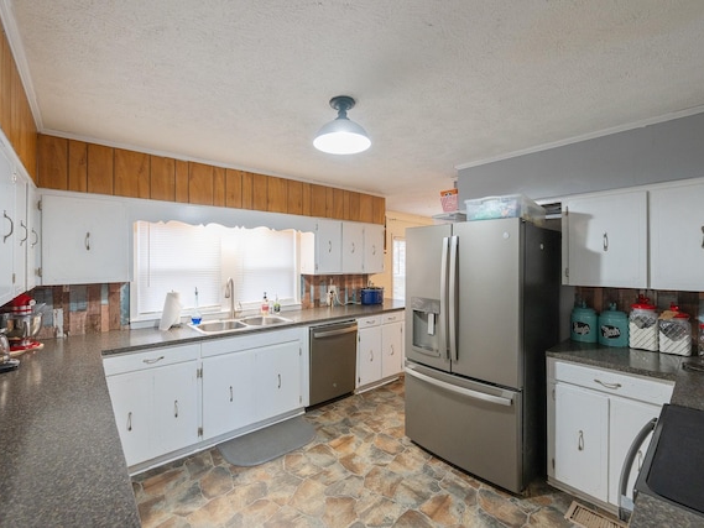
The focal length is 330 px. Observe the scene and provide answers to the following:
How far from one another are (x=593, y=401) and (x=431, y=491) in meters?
1.14

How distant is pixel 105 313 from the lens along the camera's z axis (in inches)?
106

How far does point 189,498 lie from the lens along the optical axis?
2.05 m

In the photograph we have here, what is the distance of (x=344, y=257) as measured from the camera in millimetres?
4039

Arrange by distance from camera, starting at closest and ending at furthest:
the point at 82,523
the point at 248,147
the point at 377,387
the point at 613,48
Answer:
the point at 82,523
the point at 613,48
the point at 248,147
the point at 377,387

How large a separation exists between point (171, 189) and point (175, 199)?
0.09m

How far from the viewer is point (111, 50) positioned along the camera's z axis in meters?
1.45

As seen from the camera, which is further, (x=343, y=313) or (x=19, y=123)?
(x=343, y=313)

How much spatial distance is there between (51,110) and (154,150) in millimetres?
725

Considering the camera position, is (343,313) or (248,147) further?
(343,313)

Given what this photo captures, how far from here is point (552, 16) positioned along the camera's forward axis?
1.25 m

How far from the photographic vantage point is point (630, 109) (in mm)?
1997

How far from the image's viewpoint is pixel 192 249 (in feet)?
10.4

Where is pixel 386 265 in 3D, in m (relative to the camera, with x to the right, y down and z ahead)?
(0.57, 0.02, 5.45)

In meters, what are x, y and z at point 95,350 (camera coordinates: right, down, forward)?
(-1.66, 0.56, 2.15)

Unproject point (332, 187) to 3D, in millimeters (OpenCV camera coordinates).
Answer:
(-238, -917, 3973)

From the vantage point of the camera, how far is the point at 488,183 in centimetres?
294

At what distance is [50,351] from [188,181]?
5.26 ft

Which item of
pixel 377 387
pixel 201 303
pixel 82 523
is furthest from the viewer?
pixel 377 387

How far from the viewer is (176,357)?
8.00ft

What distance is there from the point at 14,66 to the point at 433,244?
2.41 metres

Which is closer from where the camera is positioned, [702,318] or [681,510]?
[681,510]

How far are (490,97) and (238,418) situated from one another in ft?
9.63
